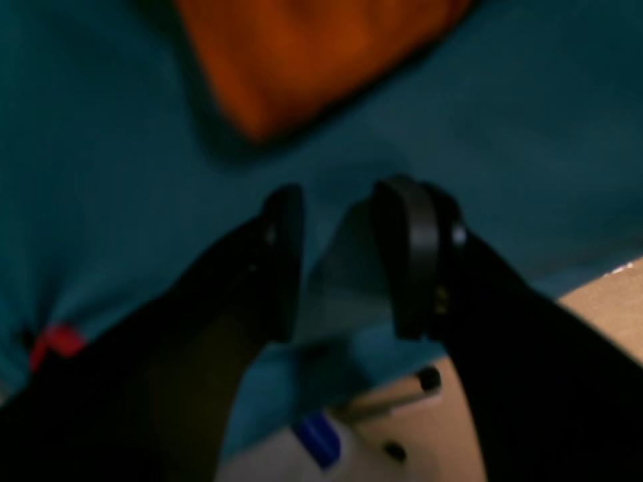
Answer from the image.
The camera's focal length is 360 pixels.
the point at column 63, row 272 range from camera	166 millimetres
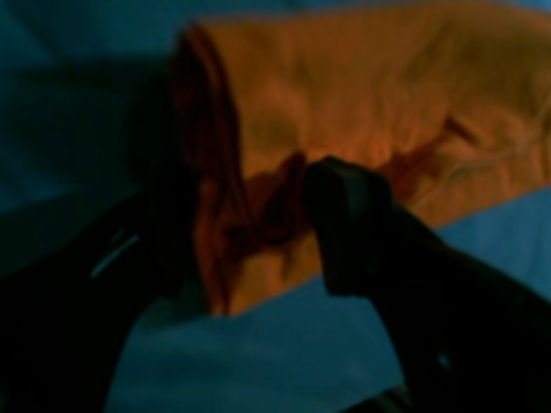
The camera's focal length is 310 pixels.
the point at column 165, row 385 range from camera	136 millimetres
